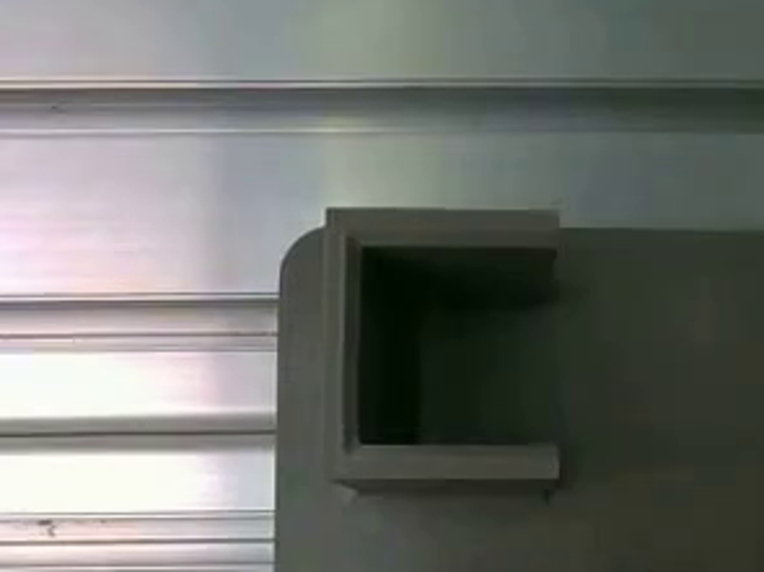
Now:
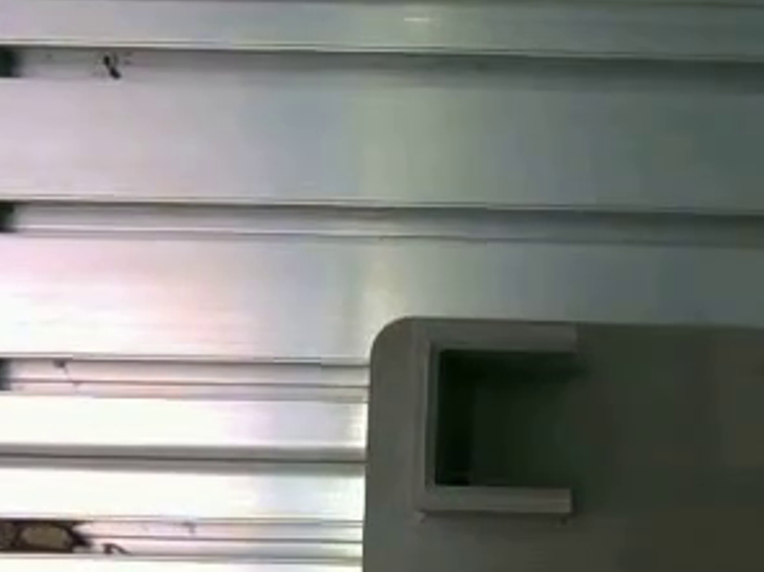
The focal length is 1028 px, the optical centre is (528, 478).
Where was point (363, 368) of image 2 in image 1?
[272, 304]
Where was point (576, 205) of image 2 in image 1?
[551, 81]
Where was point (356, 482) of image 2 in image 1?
[266, 458]
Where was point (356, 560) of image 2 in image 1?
[268, 563]
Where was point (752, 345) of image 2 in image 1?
out of view
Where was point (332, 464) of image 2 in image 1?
[235, 436]
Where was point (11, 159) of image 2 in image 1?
out of view
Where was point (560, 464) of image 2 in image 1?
[542, 423]
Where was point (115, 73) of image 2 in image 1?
out of view
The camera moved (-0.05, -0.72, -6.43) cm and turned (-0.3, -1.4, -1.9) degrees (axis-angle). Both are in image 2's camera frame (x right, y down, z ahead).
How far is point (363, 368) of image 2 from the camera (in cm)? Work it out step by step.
Same point in image 1: (272, 304)
Lens distortion: small
Without the rotation = (272, 304) rotated by (0.3, 1.4, 1.9) degrees = (304, 292)
Parallax in y = 292 − 368 = -76 px
Pixels from centre = 292 − 478 = -186 px
Depth = (focal length × move down − pixels from centre × move ahead) / parallax = (1028 × (-0.72) − (-186) × (-6.43)) / (-76) = (-740.16 − 1195.98) / (-76) = -1936.14 / (-76) = 25.5 cm
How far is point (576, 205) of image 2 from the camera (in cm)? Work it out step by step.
Same point in image 1: (551, 81)
Lens distortion: small
Without the rotation = (551, 81) rotated by (0.3, 1.4, 1.9) degrees = (590, 76)
Parallax in y = 76 − 205 = -129 px
Pixels from centre = 76 − 478 = -402 px
Depth = (focal length × move down − pixels from centre × move ahead) / parallax = (1028 × (-0.72) − (-402) × (-6.43)) / (-129) = (-740.16 − 2584.86) / (-129) = -3325.02 / (-129) = 25.8 cm
